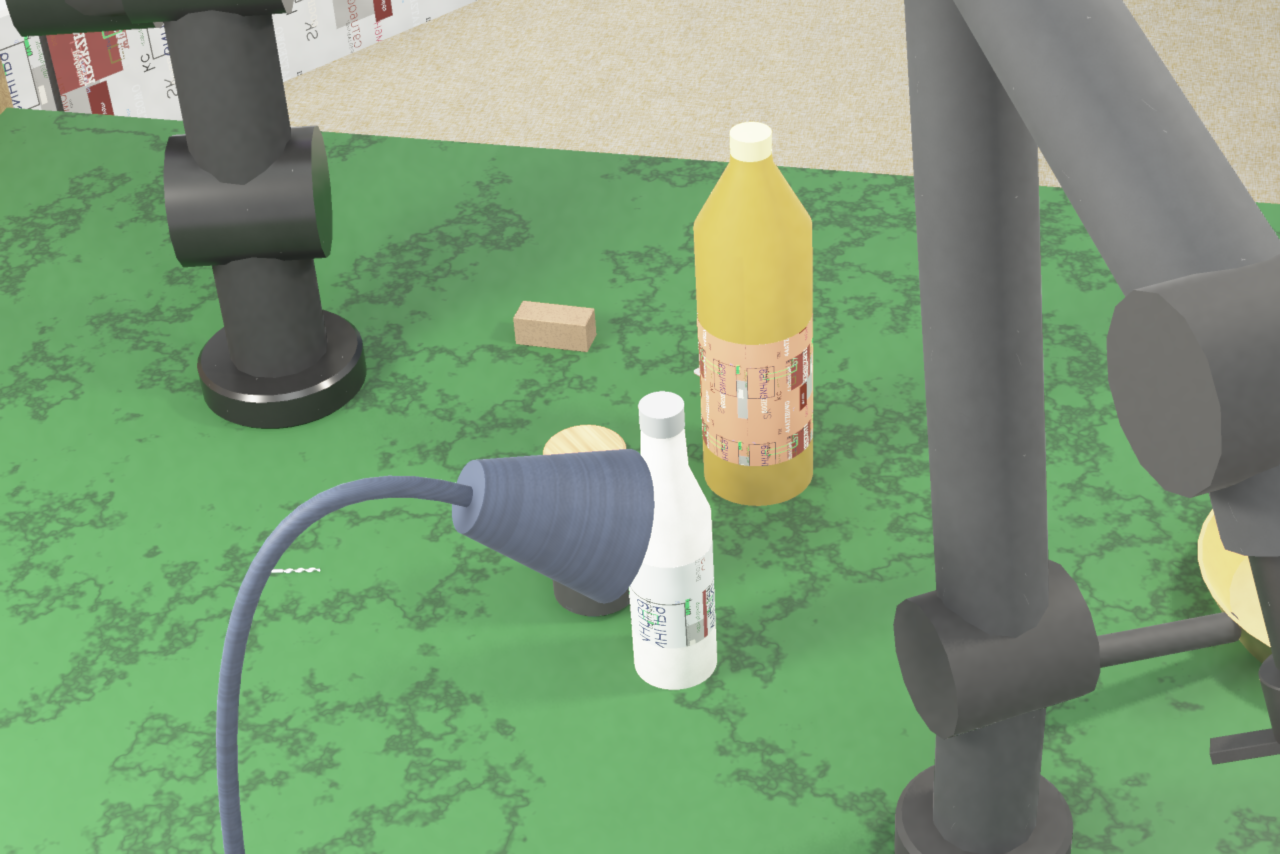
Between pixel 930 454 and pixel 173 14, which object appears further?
pixel 173 14

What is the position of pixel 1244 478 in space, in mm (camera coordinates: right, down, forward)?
(241, 20, 841)

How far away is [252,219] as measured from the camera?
1.685m

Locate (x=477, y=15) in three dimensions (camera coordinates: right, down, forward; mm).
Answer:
(-326, -826, 4240)

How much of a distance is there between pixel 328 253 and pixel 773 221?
41.2cm

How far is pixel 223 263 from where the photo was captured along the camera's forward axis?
68.02 inches

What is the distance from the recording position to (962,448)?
3.853 ft

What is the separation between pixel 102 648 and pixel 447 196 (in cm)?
67.5

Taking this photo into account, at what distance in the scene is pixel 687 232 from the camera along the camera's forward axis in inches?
79.10

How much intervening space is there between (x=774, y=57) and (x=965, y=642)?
2.927 metres

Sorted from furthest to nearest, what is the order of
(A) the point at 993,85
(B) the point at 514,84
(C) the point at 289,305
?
(B) the point at 514,84
(C) the point at 289,305
(A) the point at 993,85

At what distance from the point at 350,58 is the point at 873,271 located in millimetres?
2384

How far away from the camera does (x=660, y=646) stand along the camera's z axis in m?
1.490

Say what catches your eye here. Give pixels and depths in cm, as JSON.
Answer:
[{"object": "bottle", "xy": [755, 328], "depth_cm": 157.3}]

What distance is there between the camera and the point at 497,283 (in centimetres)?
195.5

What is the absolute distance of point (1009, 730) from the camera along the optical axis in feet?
4.152

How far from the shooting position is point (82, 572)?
5.422 ft

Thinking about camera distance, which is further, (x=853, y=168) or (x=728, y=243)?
(x=853, y=168)
